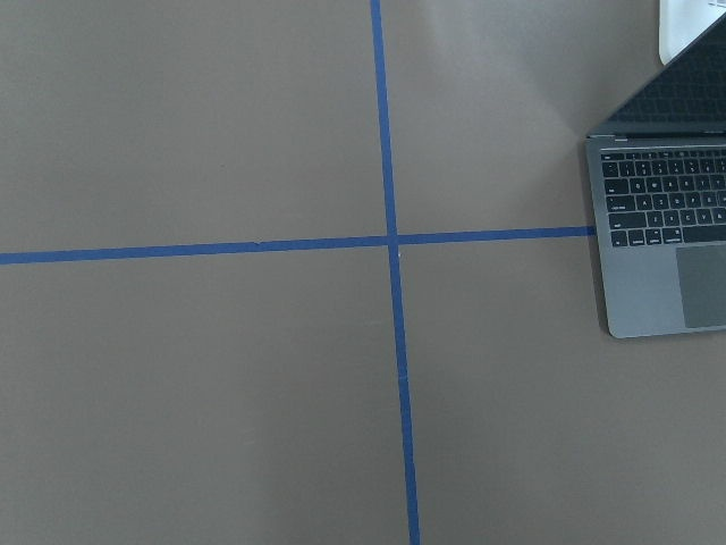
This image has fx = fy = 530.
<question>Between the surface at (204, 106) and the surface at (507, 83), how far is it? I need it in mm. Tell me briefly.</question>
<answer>Close to 317 millimetres.</answer>
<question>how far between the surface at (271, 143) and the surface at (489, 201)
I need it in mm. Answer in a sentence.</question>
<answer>I get 231 millimetres.</answer>
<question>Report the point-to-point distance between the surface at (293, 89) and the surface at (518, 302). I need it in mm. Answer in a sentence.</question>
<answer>I get 317 millimetres.</answer>
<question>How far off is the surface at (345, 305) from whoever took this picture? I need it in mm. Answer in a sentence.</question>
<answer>It's roughly 520 millimetres from the lens.</answer>
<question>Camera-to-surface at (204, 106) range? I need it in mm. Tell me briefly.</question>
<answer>Somewhere near 526 millimetres.</answer>
